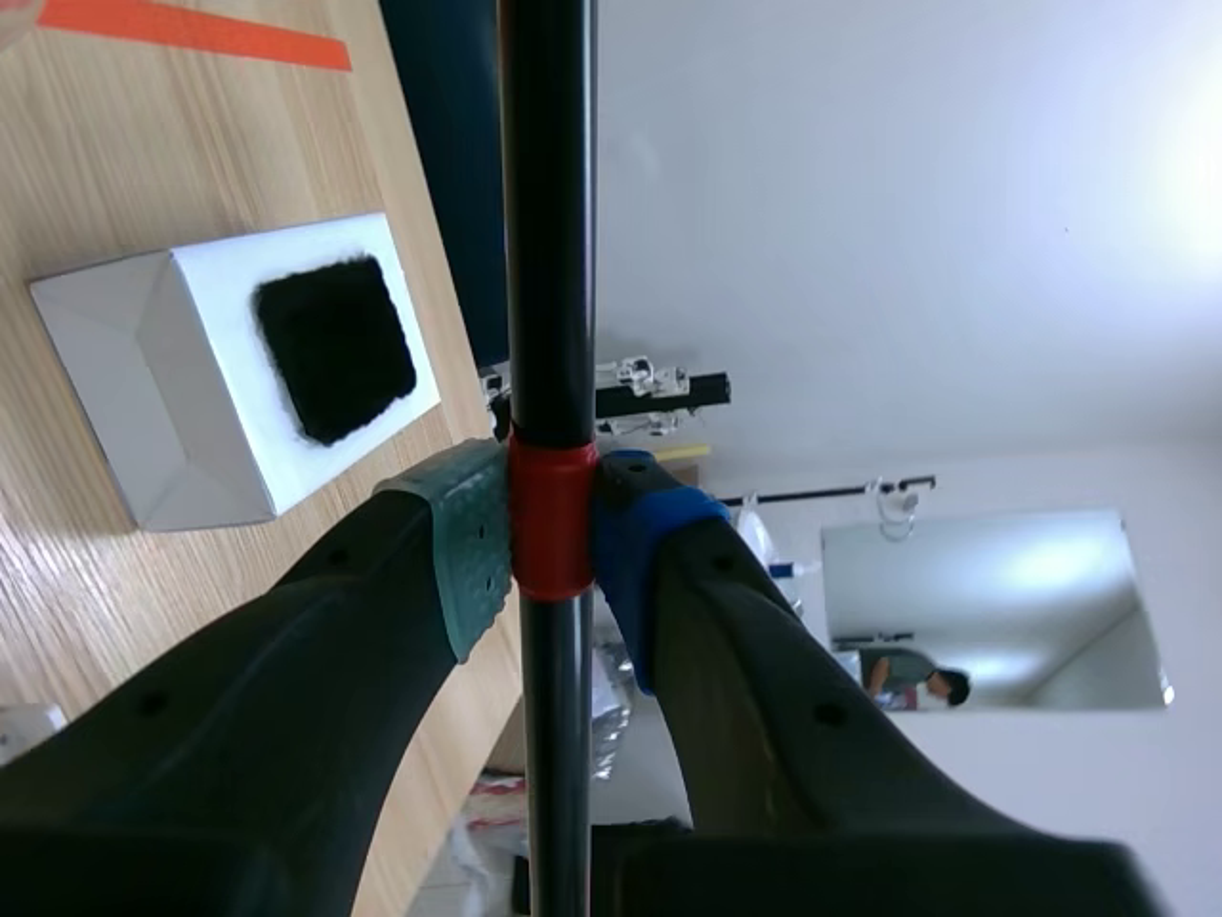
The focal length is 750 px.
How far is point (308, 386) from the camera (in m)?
0.34
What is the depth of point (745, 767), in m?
0.07
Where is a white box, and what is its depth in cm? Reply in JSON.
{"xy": [155, 333], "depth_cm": 29.2}
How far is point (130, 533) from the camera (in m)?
0.33
